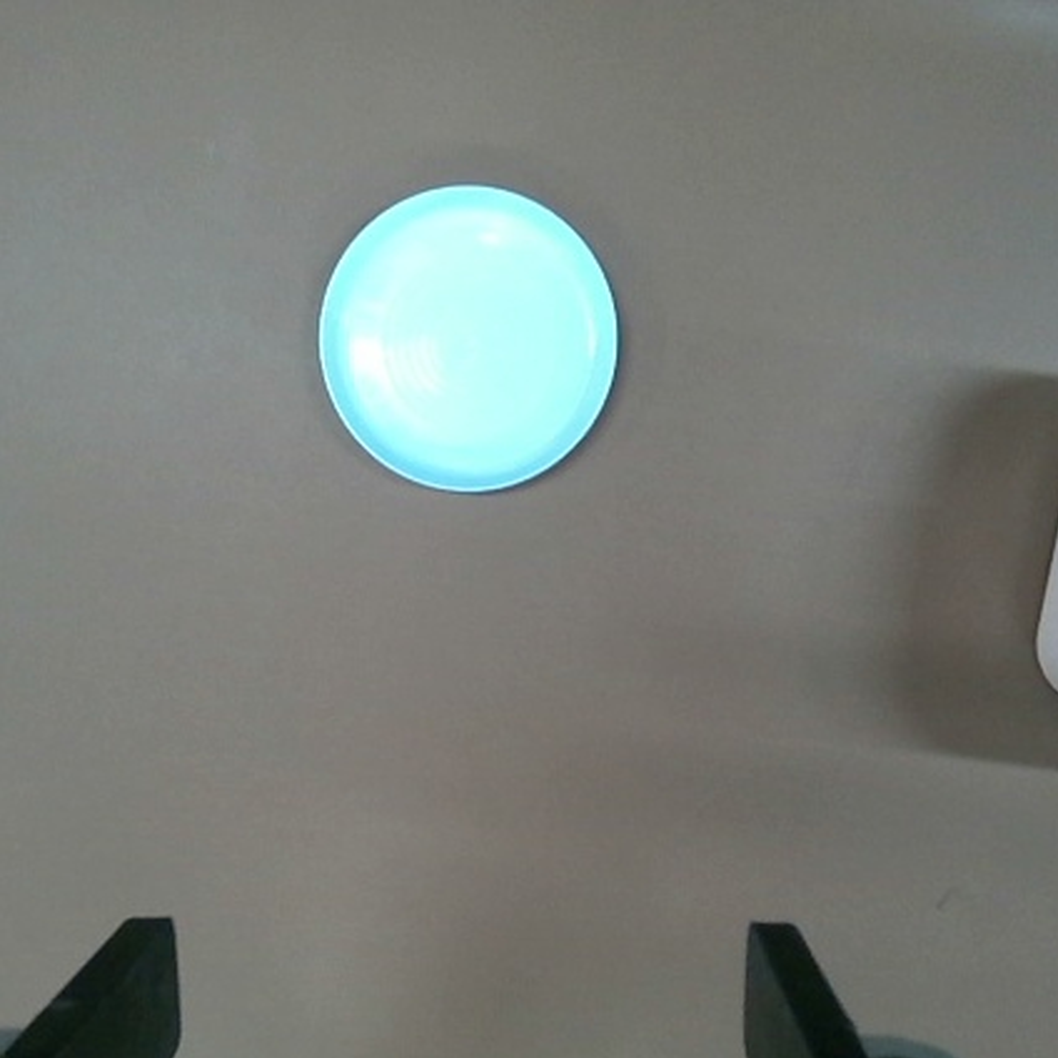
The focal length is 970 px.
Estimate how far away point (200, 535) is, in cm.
63.3
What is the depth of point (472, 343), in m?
0.610
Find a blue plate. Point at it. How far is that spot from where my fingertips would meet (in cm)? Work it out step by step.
Where the fingertips would meet: at (461, 975), depth ≈ 16.4 cm
Blue plate: at (467, 318), depth ≈ 60.7 cm
Ahead = object depth − fingertip depth = 60.7 − 16.4 = 44.3 cm
Right of the fingertips ≈ -2.4 cm
Down from the fingertips ≈ -24.5 cm
Straight-line distance = √(ahead² + right² + down²) = √(44.3² + (-2.4)² + (-24.5)²) = 50.7 cm
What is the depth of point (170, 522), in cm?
63.1
